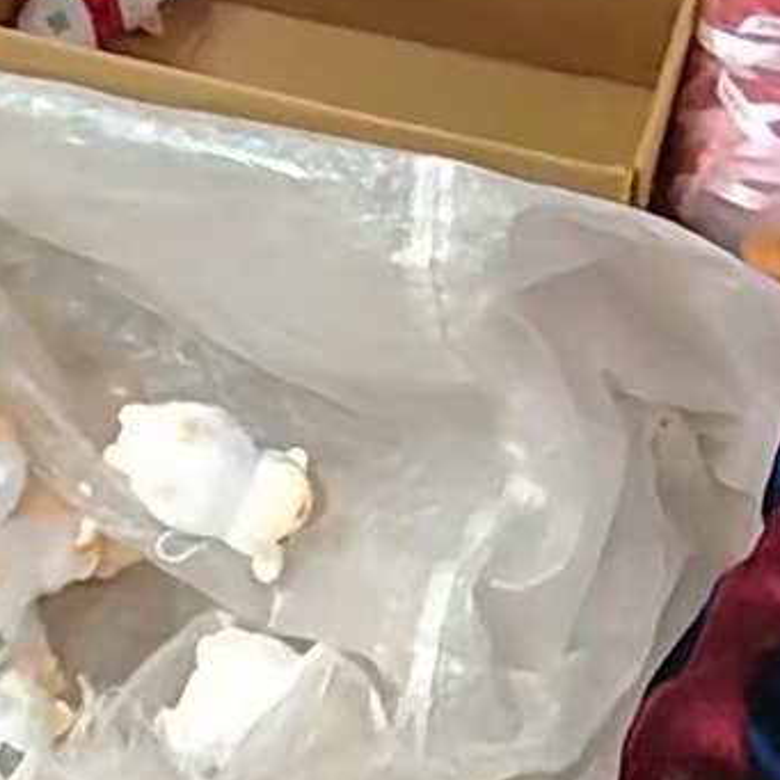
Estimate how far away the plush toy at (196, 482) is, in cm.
83.0
